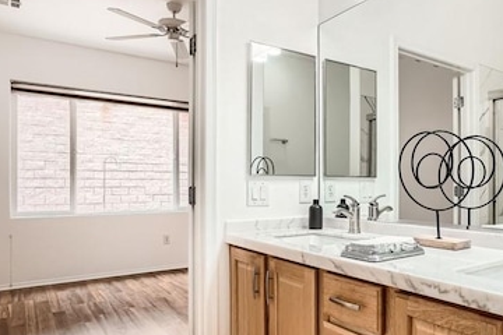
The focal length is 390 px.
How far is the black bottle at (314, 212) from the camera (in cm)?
207.2
